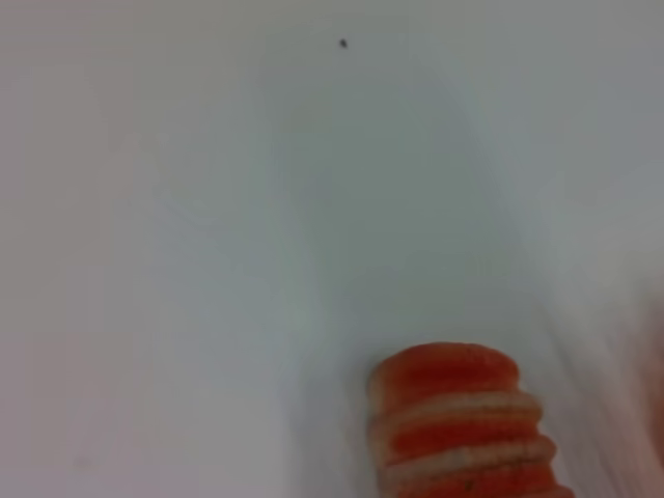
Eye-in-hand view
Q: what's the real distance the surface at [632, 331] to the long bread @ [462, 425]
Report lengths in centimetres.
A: 13.0 centimetres
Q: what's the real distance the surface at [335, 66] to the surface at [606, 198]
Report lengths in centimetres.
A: 14.8 centimetres
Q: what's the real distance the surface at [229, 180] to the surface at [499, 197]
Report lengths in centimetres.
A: 12.5 centimetres
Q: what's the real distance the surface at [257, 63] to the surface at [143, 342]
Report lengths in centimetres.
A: 14.3 centimetres
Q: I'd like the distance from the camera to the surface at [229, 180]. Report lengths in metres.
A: 0.252 metres
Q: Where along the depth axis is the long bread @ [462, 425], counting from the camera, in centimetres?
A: 18.7 centimetres
